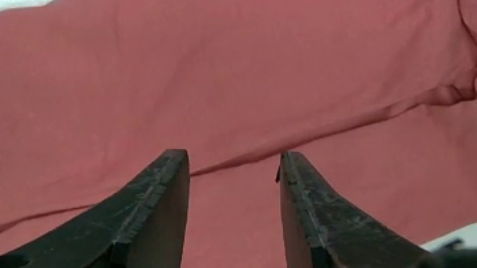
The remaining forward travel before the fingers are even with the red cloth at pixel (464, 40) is 185 millimeters.
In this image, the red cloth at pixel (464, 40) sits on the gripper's right.
